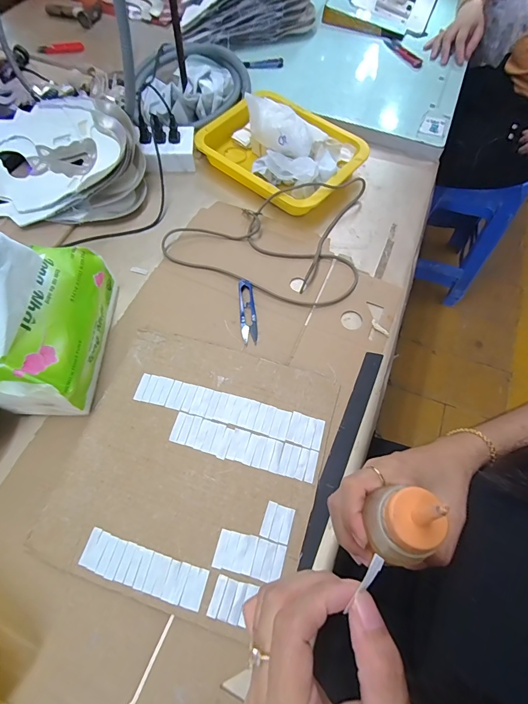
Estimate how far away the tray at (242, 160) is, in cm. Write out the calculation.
Edges: (224, 112), (342, 183)
True size ≈ 23.2 cm
Size in pixels = √((342 − 224)² + (183 − 112)²) = 138 px
Focal length ≈ 360 px
Distance from the camera = focal length × true size / size in pixels = 360 × 23.2 / 138 = 60.5 cm
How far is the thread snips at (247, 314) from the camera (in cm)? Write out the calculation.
Edges: (242, 279), (247, 344)
True size ≈ 9.3 cm
Size in pixels = √((247 − 242)² + (344 − 279)²) = 65 px
Distance from the camera = focal length × true size / size in pixels = 360 × 9.3 / 65 = 51.5 cm
